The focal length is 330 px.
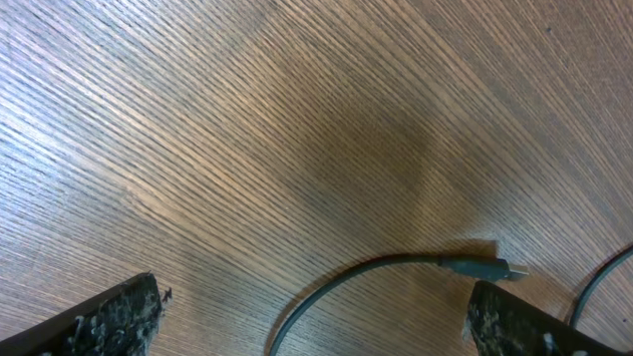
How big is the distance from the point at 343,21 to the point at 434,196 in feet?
0.307

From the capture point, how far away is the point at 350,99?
0.447ft

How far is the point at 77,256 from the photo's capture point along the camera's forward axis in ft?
0.467

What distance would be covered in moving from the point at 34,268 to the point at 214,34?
0.127 meters

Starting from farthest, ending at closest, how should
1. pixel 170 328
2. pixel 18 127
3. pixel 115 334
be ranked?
pixel 170 328 > pixel 18 127 > pixel 115 334

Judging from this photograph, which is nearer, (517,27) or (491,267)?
(517,27)

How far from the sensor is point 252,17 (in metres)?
0.118

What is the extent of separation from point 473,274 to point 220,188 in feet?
0.485

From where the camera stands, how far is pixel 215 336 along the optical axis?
17.5cm

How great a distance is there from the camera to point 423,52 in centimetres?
13.4

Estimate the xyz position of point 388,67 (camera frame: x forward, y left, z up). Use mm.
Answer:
(134, -30, 45)

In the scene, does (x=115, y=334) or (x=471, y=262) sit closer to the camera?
(x=115, y=334)

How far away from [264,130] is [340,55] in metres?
0.043

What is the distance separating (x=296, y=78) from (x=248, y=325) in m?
0.131

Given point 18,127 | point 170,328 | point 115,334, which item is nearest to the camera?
point 115,334

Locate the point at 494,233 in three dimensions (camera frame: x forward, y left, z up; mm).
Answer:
(181, -100, -31)

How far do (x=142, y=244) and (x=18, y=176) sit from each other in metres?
0.052

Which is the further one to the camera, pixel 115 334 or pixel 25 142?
pixel 25 142

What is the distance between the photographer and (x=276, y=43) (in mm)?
123

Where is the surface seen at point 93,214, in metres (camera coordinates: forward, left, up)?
(0.136, 0.094, -0.015)

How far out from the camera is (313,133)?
0.139 m

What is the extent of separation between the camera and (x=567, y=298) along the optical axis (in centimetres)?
21.7

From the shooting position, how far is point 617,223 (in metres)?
0.196
